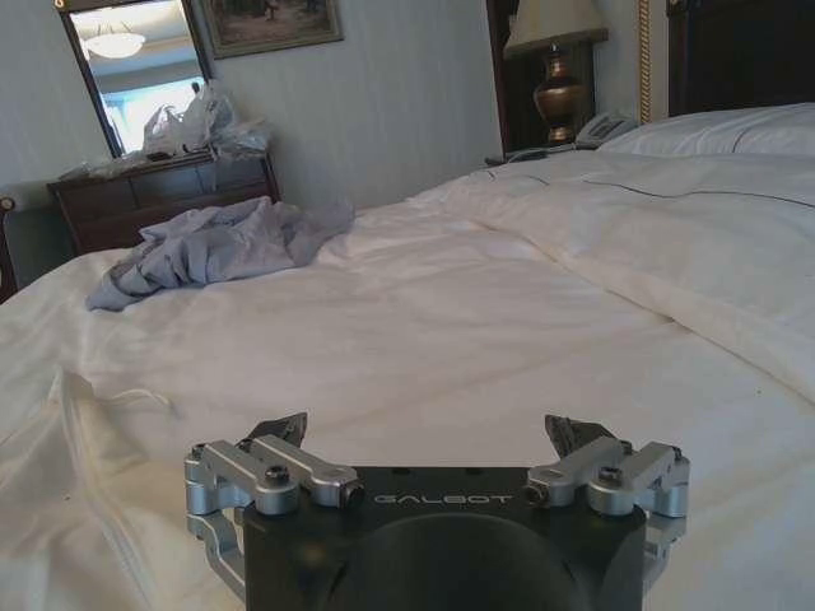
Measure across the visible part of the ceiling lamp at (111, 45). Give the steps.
Real size ≈ 29.7 cm
Endpoints: (87, 45), (143, 45)
Size in the image = 143 − 87 = 56 px
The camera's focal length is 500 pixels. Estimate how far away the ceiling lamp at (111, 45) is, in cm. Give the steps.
Distance = focal length × real size / size in the image = 500 × 29.7 / 56 = 265.2 cm
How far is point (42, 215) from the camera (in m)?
2.683
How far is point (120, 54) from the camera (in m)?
2.839
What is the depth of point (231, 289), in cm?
82.3
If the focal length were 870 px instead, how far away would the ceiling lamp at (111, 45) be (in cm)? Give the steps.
Distance = focal length × real size / size in the image = 870 × 29.7 / 56 = 461.4 cm
